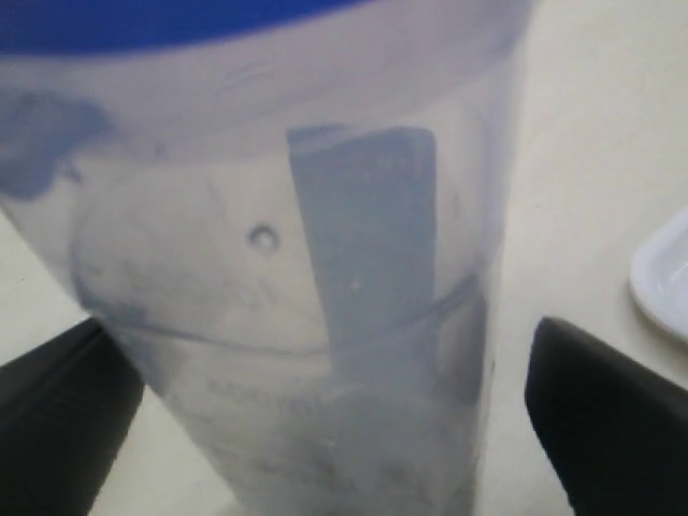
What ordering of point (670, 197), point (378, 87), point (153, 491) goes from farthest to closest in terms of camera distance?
point (378, 87) → point (670, 197) → point (153, 491)

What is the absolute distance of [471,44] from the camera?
14.81 inches

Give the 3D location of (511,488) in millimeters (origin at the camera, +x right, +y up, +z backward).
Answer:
(52, -78, -164)

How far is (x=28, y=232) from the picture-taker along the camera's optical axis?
12.38 inches

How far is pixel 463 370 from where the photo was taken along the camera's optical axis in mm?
197

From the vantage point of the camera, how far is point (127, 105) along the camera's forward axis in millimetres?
302

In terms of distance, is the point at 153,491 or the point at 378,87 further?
the point at 378,87

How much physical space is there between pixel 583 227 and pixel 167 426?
0.634ft

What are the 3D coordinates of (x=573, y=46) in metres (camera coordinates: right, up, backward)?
(0.159, 0.129, -0.368)

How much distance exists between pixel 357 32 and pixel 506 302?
19.0 centimetres

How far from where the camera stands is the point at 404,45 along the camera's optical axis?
33.7 cm

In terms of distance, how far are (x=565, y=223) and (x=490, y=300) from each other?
0.058 metres

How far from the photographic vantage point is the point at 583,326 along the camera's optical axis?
0.201m

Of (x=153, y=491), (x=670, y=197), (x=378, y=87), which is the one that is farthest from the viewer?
(x=378, y=87)

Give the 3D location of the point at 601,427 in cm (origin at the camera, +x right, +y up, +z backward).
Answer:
(4.2, -3.1, -8.6)

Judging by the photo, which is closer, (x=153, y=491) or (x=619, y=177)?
(x=153, y=491)

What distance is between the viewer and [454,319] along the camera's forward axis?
21.5 centimetres

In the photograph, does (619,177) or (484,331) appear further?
(619,177)

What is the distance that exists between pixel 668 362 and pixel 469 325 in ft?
0.222

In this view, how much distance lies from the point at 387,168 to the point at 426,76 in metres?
0.089

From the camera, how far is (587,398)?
0.090 meters

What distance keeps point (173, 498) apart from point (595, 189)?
0.732 ft

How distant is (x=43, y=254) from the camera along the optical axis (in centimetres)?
30.0
